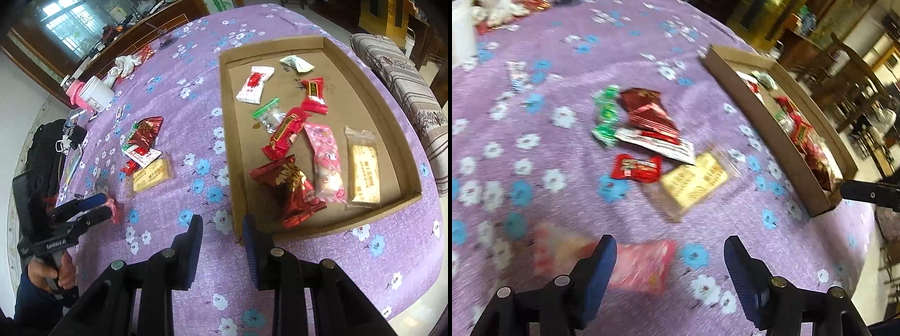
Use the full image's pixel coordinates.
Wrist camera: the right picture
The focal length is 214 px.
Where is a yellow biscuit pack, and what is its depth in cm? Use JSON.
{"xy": [693, 180], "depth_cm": 18.5}
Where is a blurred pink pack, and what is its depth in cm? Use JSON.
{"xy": [635, 268], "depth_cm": 14.2}
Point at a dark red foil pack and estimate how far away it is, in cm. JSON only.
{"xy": [645, 110], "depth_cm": 18.6}
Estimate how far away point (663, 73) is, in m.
0.27
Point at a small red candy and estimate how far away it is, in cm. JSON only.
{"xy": [636, 167], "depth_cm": 17.8}
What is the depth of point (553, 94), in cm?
18.8
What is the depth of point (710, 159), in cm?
20.3
